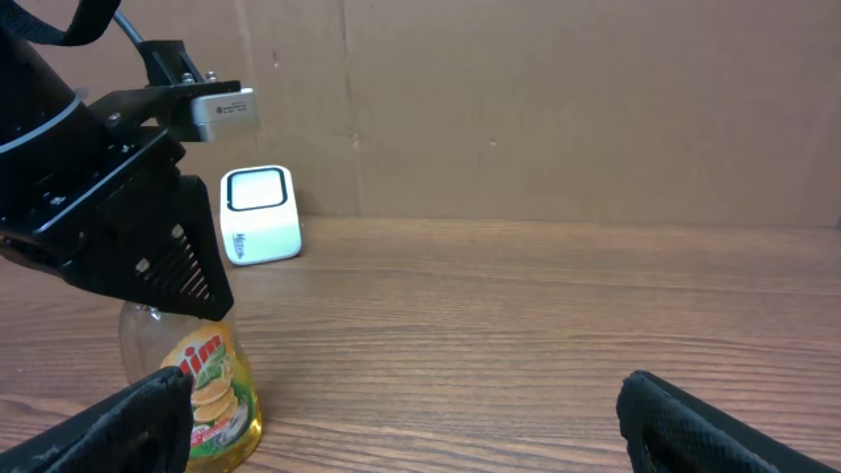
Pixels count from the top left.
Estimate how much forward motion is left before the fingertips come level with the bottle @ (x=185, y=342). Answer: 11.2 cm
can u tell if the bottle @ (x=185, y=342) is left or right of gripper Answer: Left
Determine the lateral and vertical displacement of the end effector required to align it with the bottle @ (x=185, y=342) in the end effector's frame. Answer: Left 12.6 cm and down 7.7 cm
